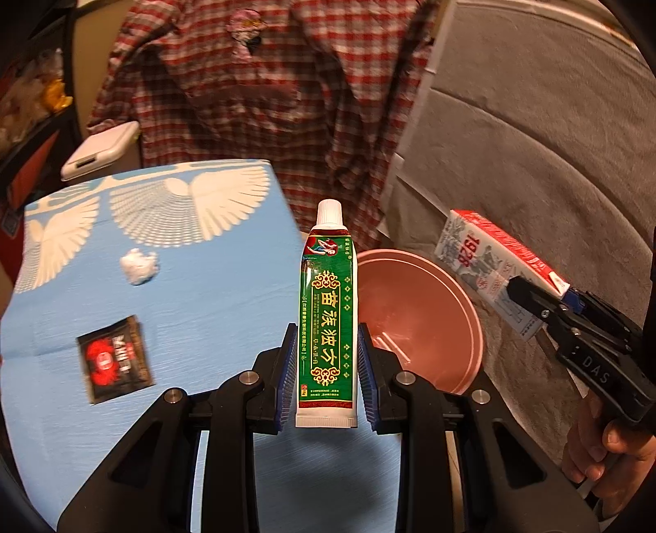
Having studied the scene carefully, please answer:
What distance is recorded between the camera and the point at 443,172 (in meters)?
0.371

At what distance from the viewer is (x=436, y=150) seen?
372mm

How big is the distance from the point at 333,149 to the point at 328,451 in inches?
20.93

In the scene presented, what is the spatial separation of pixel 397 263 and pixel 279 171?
0.445 meters

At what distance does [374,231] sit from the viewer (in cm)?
59.4

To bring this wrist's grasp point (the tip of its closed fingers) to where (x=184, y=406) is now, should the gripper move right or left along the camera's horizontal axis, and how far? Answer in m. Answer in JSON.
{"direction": "left", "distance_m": 0.044}

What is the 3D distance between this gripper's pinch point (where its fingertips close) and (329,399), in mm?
37

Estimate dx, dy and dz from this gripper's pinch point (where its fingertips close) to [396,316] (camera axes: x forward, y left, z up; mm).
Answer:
(362, -138, -64)

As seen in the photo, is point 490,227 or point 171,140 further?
point 171,140

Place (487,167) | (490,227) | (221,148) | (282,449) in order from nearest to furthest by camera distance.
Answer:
(282,449) < (490,227) < (487,167) < (221,148)

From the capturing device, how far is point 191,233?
0.291 metres

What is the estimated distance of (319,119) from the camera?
1.653 feet

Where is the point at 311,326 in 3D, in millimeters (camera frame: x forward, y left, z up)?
(114, 8, -27)

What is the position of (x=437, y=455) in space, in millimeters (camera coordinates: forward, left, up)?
(45, -27, -47)

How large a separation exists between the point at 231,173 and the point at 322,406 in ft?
1.261

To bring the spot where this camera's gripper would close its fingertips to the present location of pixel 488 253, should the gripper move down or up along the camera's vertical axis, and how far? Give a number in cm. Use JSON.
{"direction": "up", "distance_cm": 4.5}

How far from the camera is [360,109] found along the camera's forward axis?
406mm

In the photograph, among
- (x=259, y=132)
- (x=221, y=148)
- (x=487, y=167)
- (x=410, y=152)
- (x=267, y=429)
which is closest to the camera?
(x=267, y=429)

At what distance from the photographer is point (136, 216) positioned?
28.3 centimetres

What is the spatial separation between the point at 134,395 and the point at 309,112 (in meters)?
0.590

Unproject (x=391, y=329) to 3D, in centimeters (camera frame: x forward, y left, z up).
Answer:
(52.1, -13.5, -13.3)

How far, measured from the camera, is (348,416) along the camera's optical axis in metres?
0.100

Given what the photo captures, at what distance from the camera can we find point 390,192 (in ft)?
1.647

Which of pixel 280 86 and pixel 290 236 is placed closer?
pixel 290 236

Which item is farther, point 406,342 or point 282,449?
point 406,342

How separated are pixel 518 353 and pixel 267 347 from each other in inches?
13.86

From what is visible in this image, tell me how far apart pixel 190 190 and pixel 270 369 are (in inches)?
13.78
